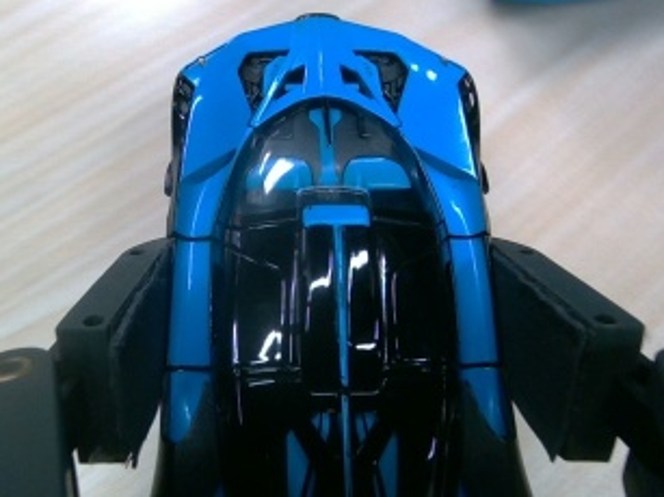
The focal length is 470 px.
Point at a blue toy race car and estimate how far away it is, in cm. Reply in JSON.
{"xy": [334, 394], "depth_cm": 7.6}
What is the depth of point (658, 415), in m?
0.055
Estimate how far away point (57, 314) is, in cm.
13.5
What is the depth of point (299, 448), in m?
0.076
